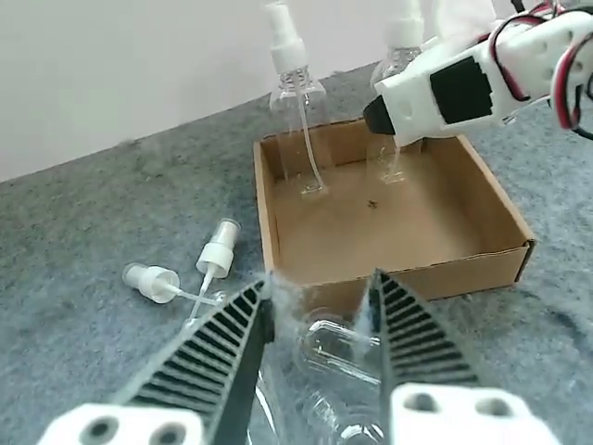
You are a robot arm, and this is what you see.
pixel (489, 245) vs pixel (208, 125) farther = pixel (208, 125)
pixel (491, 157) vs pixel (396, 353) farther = pixel (491, 157)
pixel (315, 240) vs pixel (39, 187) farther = pixel (39, 187)
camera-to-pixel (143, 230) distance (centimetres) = 46.8
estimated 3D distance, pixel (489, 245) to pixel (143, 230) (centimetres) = 35.4
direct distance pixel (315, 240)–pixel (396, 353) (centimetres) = 31.8
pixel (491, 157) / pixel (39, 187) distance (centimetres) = 56.6
